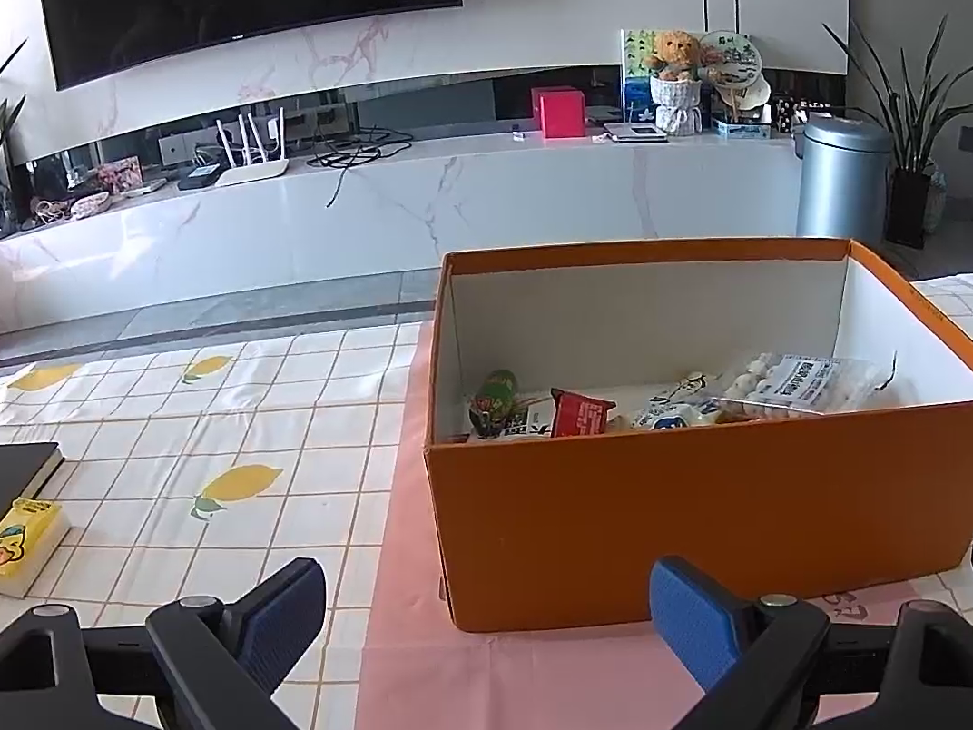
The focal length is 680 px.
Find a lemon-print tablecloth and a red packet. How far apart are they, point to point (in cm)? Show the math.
Lemon-print tablecloth: pixel (194, 456), depth ≈ 46.0 cm
Red packet: pixel (580, 412), depth ≈ 34.9 cm
Difference in the image plane ≈ 26.3 cm
Depth difference = 46.0 - 34.9 = 11.1 cm
Total distance = sqrt(difference in the image plane^2 + depth difference^2) = sqrt(26.3^2 + 11.1^2) = 28.5 cm
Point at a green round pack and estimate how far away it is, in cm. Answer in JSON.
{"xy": [496, 392], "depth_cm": 41.4}
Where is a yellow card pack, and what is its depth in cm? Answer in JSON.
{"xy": [17, 547], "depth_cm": 35.2}
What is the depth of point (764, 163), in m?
1.635
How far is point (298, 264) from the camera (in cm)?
171.4
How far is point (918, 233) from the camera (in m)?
1.746
